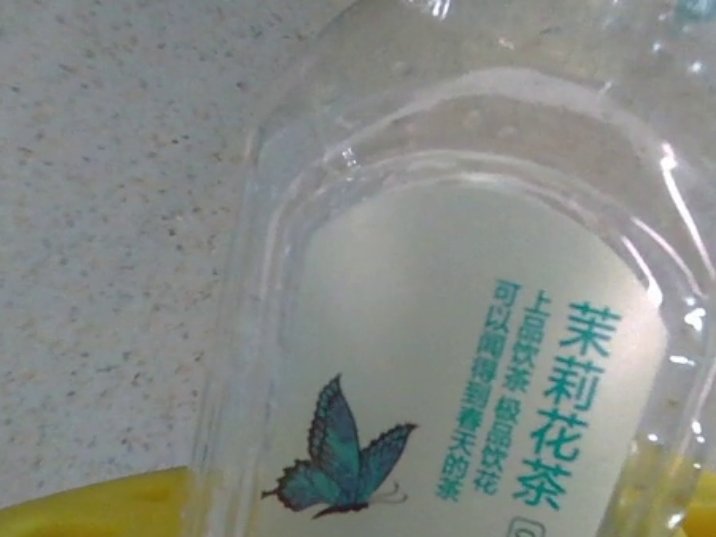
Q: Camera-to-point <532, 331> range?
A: 5.4 centimetres
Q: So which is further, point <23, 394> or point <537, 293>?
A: point <23, 394>
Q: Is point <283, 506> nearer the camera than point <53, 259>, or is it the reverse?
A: point <283, 506>
